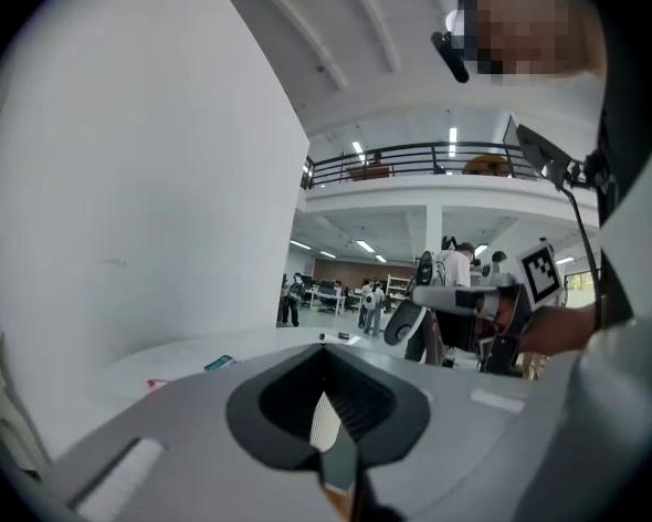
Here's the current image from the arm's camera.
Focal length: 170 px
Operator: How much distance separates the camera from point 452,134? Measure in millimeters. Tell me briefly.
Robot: I'd say 3503 mm.
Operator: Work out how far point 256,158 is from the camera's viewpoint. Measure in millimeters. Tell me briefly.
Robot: 754 mm, roughly.
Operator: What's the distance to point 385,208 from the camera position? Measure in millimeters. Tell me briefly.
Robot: Maybe 2588 mm.
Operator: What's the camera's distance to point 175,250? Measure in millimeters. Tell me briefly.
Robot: Maybe 493 mm.
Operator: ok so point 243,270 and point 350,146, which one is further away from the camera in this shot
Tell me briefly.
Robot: Point 350,146.
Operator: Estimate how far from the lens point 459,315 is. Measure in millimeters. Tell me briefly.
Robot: It's roughly 180 mm from the lens.
